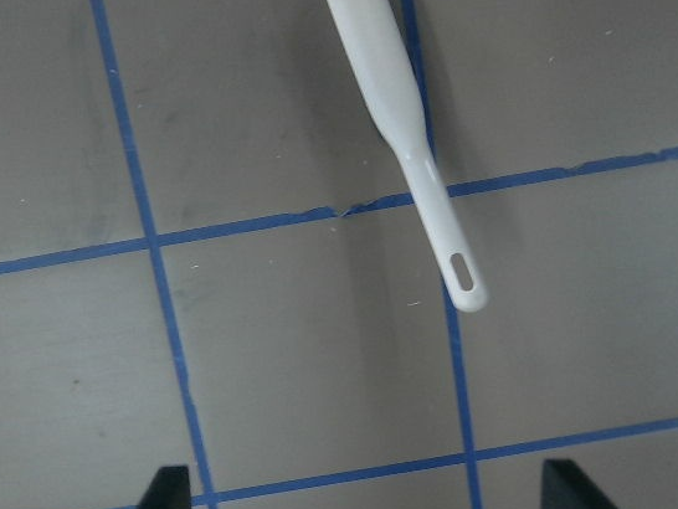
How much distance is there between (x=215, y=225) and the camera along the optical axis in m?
0.475

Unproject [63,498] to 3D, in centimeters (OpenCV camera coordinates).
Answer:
(-25.1, 22.3, 51.3)

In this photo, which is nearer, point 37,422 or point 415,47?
point 415,47

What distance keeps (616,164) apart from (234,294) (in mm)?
335

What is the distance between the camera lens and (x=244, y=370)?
498mm

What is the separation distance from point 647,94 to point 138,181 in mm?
418

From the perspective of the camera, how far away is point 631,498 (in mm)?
530

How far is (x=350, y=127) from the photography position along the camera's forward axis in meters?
0.465

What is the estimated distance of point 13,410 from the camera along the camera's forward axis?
1.631 ft

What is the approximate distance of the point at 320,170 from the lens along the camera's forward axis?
47.1 cm

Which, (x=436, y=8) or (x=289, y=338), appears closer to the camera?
(x=436, y=8)

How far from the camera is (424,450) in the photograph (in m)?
0.515

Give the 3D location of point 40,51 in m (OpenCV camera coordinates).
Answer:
(-0.235, -0.160, 0.448)

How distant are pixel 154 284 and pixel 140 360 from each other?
2.72 inches

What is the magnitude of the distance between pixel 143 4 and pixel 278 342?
0.959 feet

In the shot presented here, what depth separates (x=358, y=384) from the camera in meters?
0.503

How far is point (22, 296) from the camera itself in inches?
18.91

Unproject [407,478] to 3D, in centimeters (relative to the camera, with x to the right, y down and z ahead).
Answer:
(6.2, 20.4, 52.0)

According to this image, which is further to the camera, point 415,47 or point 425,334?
point 425,334

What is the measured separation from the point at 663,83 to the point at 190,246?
1.332ft

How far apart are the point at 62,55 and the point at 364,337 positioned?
0.335 m
